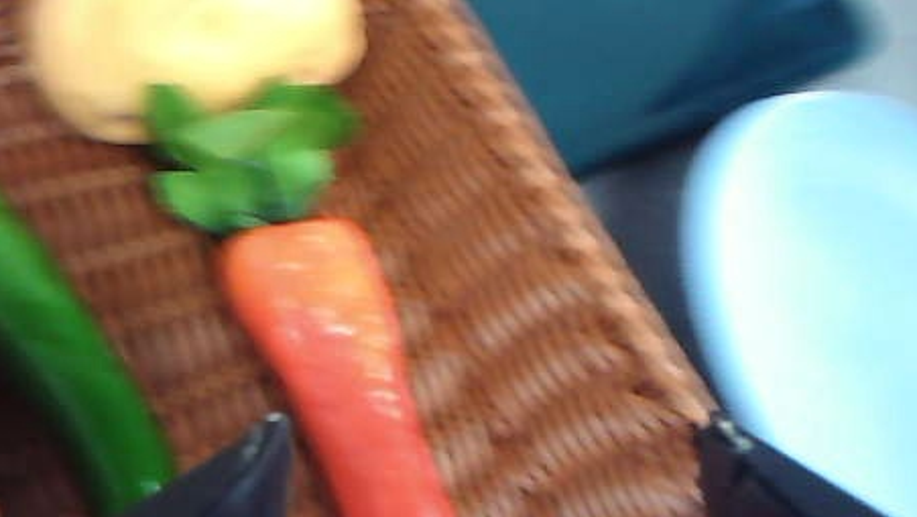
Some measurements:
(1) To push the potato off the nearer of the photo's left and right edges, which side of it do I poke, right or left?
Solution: right
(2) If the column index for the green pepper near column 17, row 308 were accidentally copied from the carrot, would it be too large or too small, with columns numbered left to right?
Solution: too large
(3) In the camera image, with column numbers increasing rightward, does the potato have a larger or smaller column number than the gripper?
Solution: smaller
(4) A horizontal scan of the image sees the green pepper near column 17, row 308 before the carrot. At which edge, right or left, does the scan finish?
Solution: right
